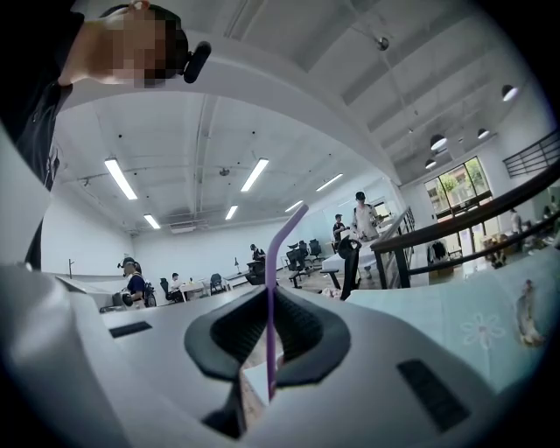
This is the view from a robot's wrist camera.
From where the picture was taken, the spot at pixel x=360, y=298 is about 0.63 meters away.
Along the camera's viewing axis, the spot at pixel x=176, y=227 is 4.35 meters out.
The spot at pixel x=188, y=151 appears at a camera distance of 2.19 meters.
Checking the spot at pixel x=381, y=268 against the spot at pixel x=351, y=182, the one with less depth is the spot at pixel x=381, y=268.
